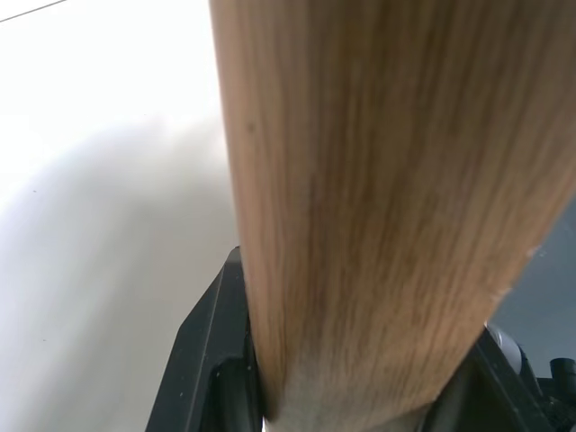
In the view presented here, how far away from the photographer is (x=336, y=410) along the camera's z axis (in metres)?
0.062

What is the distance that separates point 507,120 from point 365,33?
2.2cm

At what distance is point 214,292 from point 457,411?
1.89 inches

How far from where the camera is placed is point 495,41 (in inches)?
1.58

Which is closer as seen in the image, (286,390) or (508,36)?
(508,36)

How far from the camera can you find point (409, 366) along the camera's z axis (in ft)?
0.186

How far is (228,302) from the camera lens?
66 mm

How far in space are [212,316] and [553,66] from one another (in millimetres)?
62

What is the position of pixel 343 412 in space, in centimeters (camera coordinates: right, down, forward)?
(1.0, 3.5, 6.2)

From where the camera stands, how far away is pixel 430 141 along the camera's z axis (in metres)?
0.046

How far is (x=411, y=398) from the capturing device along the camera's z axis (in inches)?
2.41

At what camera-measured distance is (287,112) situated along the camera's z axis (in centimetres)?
4.6

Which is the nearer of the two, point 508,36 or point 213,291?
point 508,36

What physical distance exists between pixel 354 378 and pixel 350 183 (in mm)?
32

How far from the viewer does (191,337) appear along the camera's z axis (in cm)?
6.1

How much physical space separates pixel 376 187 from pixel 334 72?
16 mm

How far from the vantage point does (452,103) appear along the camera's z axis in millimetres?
43

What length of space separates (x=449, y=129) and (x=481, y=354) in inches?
1.49

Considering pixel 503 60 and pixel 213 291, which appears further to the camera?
pixel 213 291

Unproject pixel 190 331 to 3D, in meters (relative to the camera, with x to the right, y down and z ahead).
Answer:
(-0.017, 0.020, 0.062)

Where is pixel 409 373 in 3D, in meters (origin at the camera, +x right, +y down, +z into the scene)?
(0.020, 0.026, 0.057)
